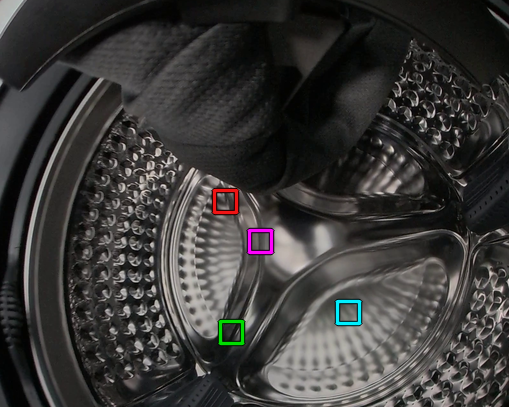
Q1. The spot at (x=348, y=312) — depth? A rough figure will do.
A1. 6 in

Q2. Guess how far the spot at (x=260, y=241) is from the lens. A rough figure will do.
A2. 8 in

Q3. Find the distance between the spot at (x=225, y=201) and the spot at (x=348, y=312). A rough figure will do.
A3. 9 in

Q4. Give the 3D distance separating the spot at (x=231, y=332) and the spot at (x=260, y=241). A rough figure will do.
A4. 6 in

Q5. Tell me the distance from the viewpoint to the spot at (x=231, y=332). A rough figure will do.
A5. 8 in

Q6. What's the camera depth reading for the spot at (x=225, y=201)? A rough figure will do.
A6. 10 in

